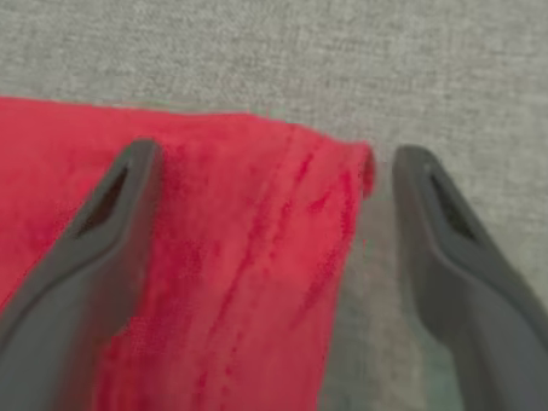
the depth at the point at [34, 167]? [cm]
About 10.6 centimeters from the camera.
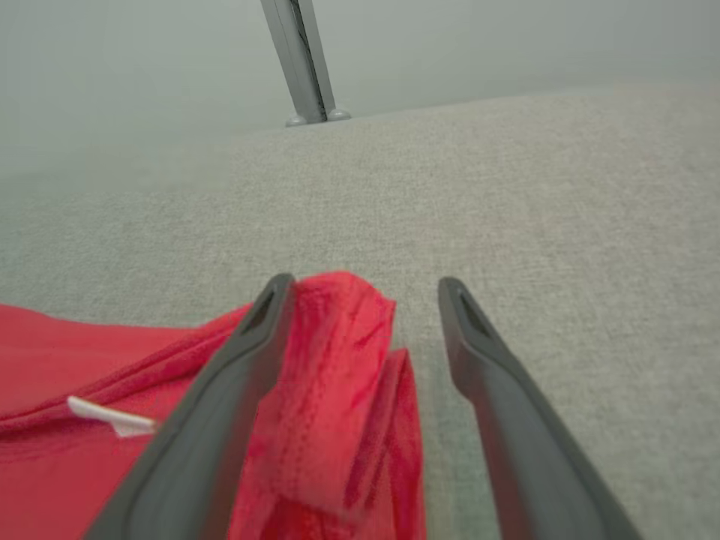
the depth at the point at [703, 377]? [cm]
About 11.3 centimeters from the camera.
